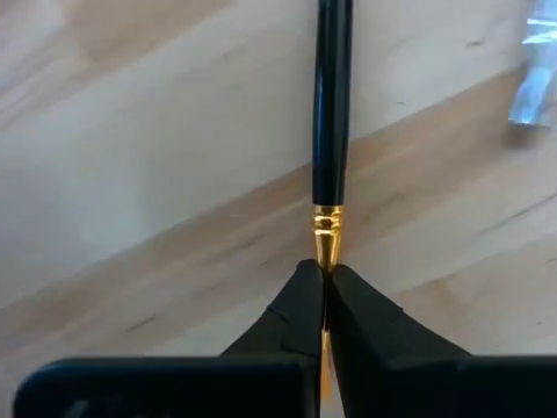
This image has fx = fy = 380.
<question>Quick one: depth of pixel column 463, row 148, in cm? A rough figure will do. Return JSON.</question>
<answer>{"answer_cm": 10}</answer>
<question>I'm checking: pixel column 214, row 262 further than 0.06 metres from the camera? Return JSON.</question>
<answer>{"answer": true}</answer>
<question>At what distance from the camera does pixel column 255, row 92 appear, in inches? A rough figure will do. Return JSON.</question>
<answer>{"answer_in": 4}</answer>
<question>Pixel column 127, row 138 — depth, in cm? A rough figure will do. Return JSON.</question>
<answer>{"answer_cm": 11}</answer>
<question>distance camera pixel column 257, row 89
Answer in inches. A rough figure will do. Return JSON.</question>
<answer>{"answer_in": 4}</answer>
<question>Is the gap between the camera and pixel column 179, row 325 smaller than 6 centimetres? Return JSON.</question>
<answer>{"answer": false}</answer>
